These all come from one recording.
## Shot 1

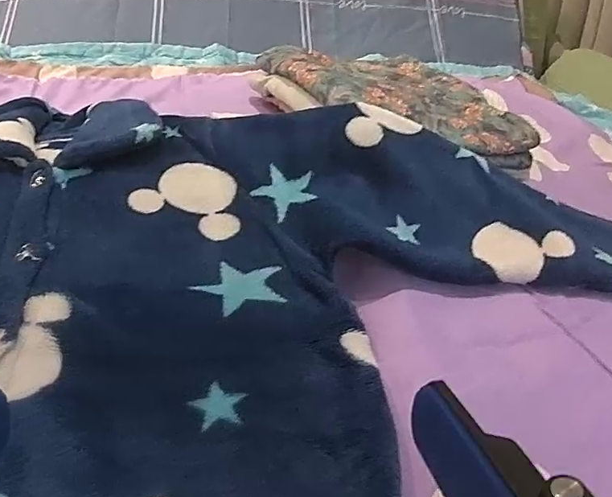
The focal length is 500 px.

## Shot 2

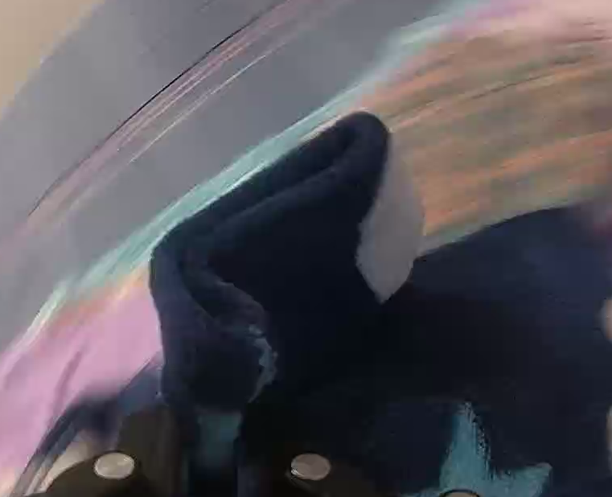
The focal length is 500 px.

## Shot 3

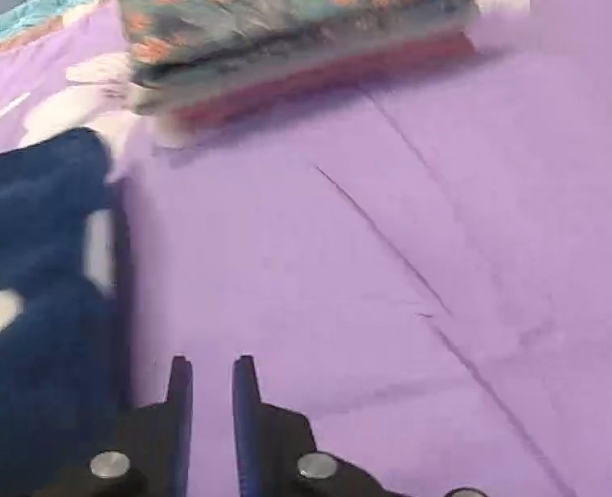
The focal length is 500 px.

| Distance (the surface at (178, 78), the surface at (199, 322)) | 13.2cm. |
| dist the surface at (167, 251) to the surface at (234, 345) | 6.2cm. |
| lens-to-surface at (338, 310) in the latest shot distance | 18.9cm. |
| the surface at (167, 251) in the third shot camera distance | 22.3cm. |
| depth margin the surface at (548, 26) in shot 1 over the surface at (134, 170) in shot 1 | 87.7cm. |
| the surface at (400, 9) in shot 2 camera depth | 80.2cm. |
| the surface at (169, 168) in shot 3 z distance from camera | 25.8cm. |
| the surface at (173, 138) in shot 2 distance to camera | 86.7cm. |
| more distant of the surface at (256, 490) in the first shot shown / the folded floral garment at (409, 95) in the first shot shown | The folded floral garment at (409, 95) in the first shot shown. |
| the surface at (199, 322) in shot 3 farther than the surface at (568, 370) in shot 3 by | 4.8cm. |
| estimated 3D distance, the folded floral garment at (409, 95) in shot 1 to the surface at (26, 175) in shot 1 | 37.7cm. |
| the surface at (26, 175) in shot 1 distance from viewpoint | 34.6cm. |
